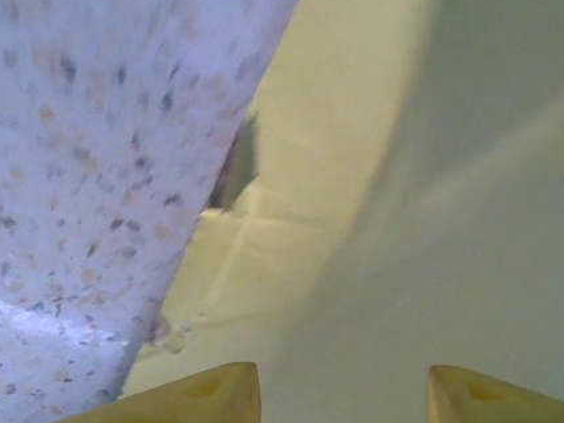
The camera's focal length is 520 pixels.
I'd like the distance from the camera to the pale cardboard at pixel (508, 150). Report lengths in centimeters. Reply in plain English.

The distance between the lens and the pale cardboard at pixel (508, 150) is 12.5 cm.

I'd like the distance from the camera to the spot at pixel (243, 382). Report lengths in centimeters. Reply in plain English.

The distance between the lens and the spot at pixel (243, 382) is 8.2 cm.

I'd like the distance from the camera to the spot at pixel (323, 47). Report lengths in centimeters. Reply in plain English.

The distance between the lens and the spot at pixel (323, 47) is 10.2 cm.

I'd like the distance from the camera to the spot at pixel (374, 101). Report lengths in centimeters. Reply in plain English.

The distance between the lens and the spot at pixel (374, 101) is 10.9 cm.

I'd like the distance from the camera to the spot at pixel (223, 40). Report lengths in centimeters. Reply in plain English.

The distance between the lens and the spot at pixel (223, 40) is 9.7 cm.

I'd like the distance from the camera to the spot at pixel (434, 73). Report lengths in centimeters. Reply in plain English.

The distance between the lens and the spot at pixel (434, 73) is 11.0 cm.

